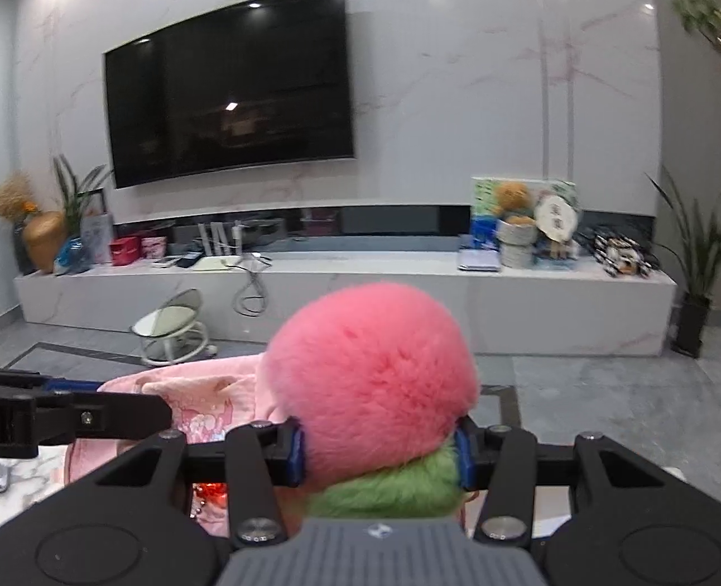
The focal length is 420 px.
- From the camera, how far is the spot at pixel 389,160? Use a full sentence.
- The depth at the spot at pixel 389,160 is 1.56m.
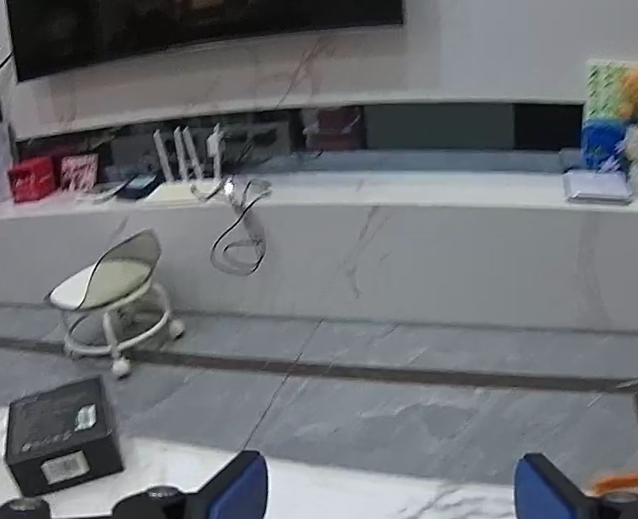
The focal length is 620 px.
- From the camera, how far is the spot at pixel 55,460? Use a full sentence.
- The depth at the spot at pixel 55,460 is 0.48m.
